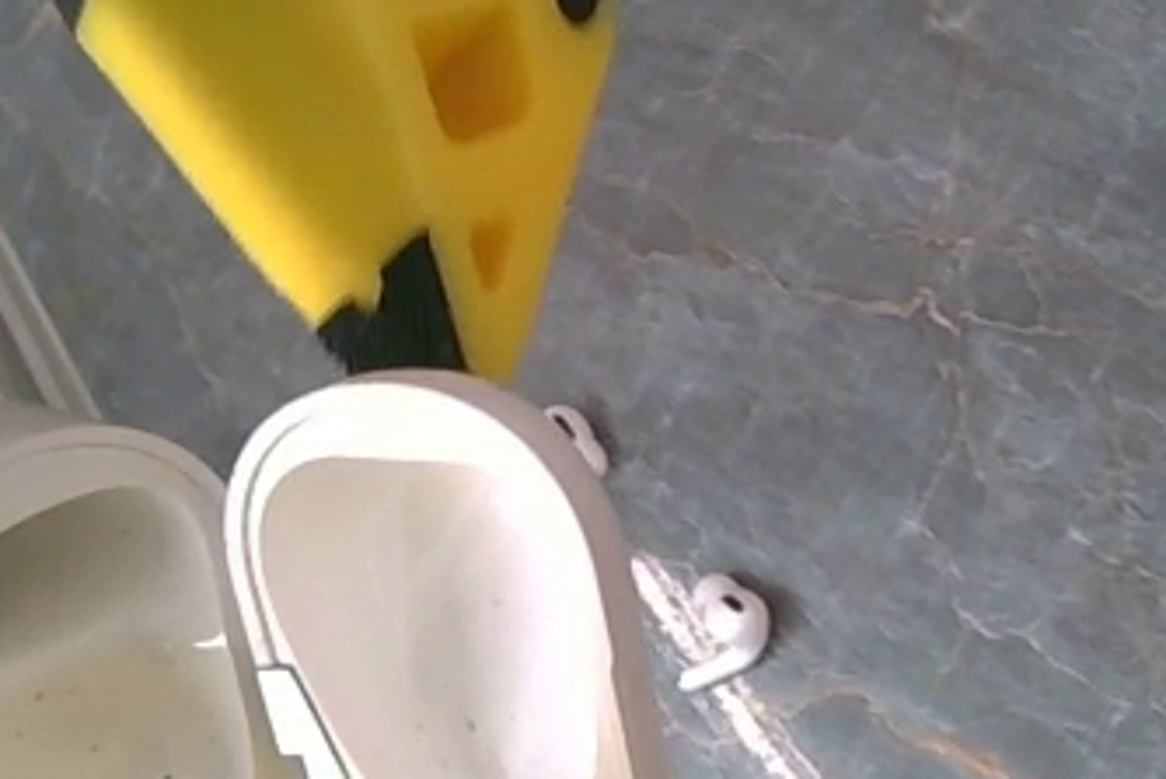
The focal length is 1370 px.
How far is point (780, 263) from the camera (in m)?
0.35
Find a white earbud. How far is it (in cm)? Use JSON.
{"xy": [731, 613], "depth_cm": 33.6}
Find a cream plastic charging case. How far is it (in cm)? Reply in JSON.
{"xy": [382, 543], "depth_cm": 9.5}
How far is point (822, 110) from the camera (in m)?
0.34
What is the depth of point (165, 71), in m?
0.12
